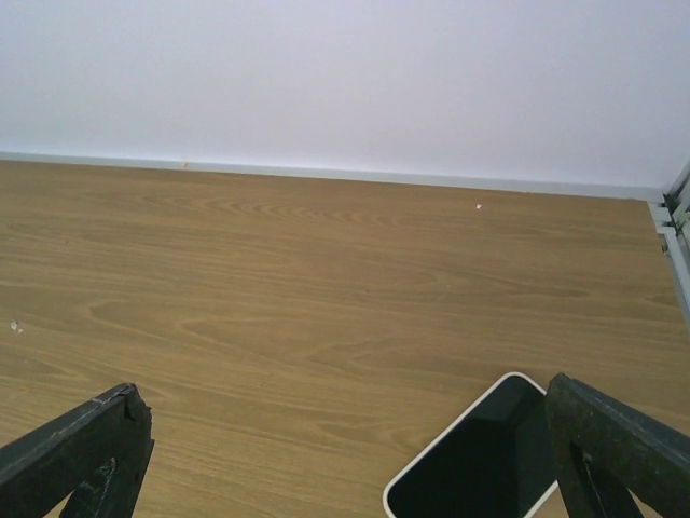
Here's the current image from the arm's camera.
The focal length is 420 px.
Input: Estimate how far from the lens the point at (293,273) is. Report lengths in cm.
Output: Its depth is about 44.3 cm.
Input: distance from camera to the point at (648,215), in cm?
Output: Close to 44.1 cm.
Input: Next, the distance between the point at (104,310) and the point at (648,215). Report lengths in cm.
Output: It's about 58.2 cm.
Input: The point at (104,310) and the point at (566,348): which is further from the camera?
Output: My answer is the point at (104,310).
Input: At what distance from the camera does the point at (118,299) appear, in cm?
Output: Depth: 44.6 cm.
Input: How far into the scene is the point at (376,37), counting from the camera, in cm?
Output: Close to 41.8 cm.
